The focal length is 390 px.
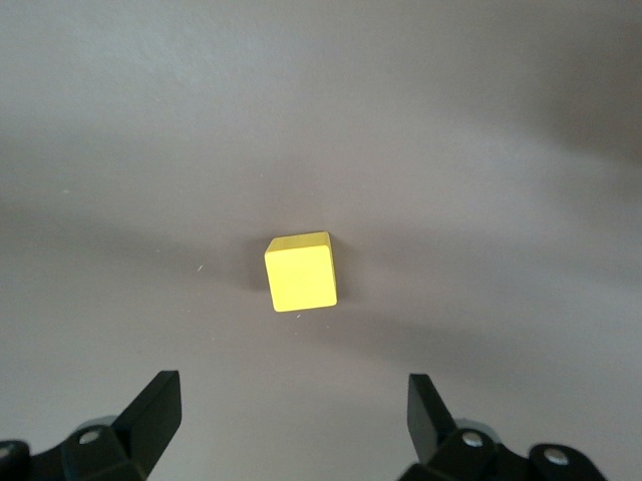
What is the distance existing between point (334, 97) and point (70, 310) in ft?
1.006

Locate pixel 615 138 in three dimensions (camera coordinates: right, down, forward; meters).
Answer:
(0.239, -0.085, 0.315)

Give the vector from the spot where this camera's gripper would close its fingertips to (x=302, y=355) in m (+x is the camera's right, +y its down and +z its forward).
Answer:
(-0.009, 0.047, 0.203)

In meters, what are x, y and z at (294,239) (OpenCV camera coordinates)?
(-0.024, -0.002, 0.321)

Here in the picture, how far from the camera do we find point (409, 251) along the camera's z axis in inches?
13.40

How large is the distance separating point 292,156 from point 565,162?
0.744ft

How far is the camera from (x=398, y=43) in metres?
0.299

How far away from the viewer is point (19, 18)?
0.977 feet

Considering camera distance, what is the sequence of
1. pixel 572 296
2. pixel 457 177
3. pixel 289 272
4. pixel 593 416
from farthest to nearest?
1. pixel 593 416
2. pixel 572 296
3. pixel 457 177
4. pixel 289 272

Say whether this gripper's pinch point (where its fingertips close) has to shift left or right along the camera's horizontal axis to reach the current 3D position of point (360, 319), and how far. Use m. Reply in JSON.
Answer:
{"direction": "right", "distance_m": 0.045}

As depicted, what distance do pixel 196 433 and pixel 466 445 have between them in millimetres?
362

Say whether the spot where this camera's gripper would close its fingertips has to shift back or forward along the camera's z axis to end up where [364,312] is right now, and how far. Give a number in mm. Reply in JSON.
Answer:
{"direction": "forward", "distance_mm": 192}

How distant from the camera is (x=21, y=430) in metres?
0.392

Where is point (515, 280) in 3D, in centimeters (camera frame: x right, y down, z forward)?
(17.1, 3.4, 34.6)

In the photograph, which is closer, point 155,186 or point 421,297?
point 155,186

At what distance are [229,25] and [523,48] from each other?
22.8 cm

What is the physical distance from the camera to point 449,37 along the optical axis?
11.71 inches

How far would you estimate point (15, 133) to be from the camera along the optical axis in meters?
0.319

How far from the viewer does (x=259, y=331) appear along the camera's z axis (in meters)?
0.361

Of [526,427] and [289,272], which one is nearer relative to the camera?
[289,272]

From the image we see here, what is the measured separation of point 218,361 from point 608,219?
37.3 centimetres

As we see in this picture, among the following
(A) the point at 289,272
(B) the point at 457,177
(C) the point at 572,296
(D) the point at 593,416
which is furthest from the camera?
(D) the point at 593,416

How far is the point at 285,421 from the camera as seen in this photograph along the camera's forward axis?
38.5cm

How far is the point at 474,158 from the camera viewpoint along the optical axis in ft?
1.050

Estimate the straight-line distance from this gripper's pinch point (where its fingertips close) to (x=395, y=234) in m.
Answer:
0.199

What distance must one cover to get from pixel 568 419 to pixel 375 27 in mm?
406

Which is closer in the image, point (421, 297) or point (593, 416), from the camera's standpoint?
point (421, 297)
